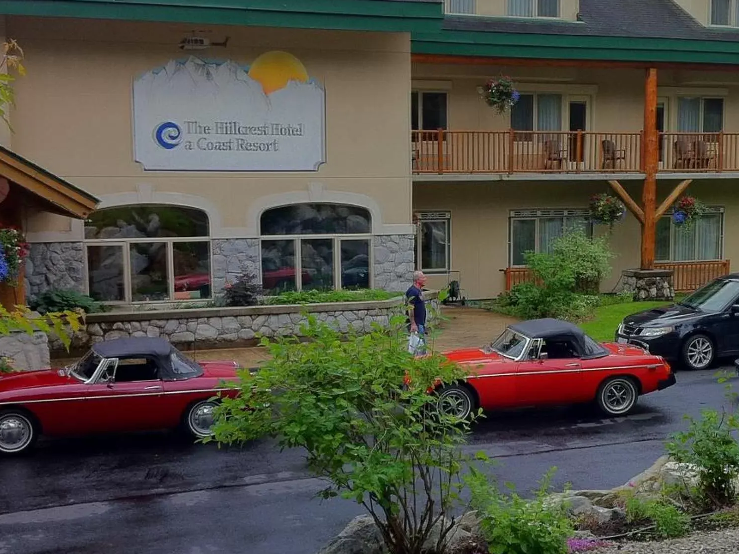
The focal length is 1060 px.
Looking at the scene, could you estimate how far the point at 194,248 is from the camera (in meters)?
21.4

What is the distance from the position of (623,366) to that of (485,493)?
755 centimetres

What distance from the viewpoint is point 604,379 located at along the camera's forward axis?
15.1m

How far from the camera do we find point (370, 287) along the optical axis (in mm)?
22671

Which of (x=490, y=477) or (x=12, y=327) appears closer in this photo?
(x=12, y=327)

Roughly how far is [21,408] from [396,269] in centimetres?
1063

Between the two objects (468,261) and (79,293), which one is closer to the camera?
(79,293)

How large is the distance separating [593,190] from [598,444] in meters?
15.1

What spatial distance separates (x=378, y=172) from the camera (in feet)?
73.2

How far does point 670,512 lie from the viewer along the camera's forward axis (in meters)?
8.42

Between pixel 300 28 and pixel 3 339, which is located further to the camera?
pixel 300 28

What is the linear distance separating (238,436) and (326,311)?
42.6ft

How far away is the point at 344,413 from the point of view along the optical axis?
7.84m

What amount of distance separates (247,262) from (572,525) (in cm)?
1380

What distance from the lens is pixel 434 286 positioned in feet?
87.1

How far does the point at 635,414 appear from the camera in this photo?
1529 cm

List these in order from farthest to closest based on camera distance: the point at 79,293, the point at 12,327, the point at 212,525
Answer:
1. the point at 79,293
2. the point at 212,525
3. the point at 12,327

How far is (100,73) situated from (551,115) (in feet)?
38.9

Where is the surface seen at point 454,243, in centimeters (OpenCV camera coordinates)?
(216, -83, 2672)

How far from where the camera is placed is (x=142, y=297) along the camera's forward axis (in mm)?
21162

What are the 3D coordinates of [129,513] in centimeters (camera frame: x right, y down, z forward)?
(-248, 245, 1111)

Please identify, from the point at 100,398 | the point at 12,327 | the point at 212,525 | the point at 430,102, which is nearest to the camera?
the point at 12,327

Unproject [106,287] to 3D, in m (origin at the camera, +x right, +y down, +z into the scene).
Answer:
(-5.06, 0.23, 21.00)
